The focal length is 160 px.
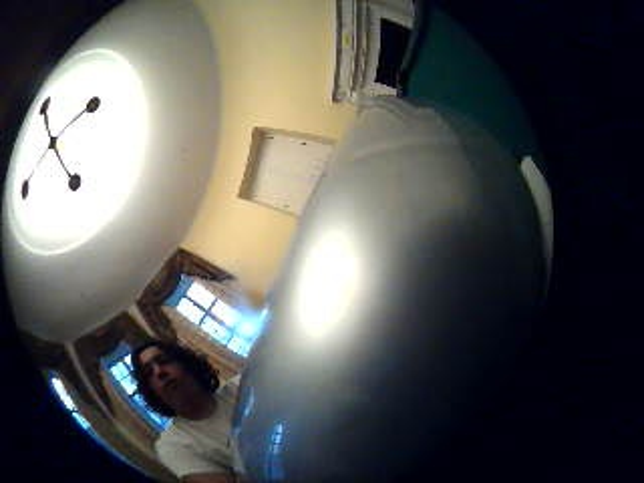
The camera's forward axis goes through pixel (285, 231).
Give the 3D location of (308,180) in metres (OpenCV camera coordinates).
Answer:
(0.424, -0.926, 2.739)

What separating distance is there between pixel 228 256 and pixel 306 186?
1984mm

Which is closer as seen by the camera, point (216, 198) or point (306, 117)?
point (306, 117)

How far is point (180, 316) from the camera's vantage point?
81.22 inches

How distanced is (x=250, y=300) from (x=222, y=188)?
2362 mm

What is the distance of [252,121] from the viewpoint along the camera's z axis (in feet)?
8.357

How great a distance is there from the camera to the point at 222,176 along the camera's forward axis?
3158 millimetres

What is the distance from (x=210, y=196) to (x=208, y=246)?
3.755ft

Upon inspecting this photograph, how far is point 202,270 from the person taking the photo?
2587 mm

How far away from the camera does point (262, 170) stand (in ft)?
10.046

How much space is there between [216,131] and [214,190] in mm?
1291

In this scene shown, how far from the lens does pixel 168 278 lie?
94.08 inches

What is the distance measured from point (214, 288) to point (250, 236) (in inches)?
46.06

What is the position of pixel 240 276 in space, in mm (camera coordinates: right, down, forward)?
(-824, 842, 2725)

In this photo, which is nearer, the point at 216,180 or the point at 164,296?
the point at 164,296

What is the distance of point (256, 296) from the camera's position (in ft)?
8.238

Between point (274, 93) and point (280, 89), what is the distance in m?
0.131

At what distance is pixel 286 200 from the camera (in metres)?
2.962

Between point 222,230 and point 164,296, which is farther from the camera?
point 222,230

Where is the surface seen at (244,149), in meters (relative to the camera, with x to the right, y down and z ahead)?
(-0.815, -1.614, 2.823)

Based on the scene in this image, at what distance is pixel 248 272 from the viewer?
271.8cm
